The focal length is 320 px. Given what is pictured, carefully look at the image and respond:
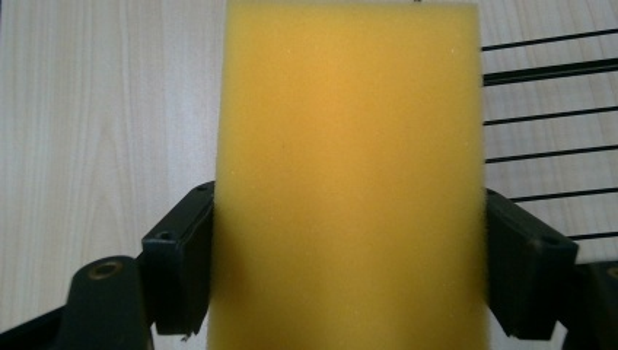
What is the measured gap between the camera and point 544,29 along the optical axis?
180mm

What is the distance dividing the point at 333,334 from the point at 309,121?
0.044 m

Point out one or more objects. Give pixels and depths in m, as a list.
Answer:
- sponge [350,175]: 0.066 m

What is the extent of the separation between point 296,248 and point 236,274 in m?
0.015

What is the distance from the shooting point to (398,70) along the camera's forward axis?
0.069 meters

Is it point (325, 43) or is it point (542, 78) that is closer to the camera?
point (325, 43)

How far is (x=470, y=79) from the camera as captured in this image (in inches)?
2.83

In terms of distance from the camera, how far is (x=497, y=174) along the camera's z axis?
16.7cm

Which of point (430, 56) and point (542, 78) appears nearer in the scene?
point (430, 56)

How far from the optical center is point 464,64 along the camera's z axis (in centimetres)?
7.1

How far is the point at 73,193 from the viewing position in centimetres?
18.0

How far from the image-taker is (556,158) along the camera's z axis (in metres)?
0.166

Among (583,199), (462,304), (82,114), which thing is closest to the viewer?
(462,304)

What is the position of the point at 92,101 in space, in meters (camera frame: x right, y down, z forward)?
(-0.130, -0.044, 0.190)

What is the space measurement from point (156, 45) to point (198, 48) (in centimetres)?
2.7

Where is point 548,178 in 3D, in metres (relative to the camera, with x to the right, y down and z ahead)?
(0.126, 0.002, 0.164)

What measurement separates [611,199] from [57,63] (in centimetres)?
32.4

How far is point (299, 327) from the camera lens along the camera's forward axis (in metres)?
0.064
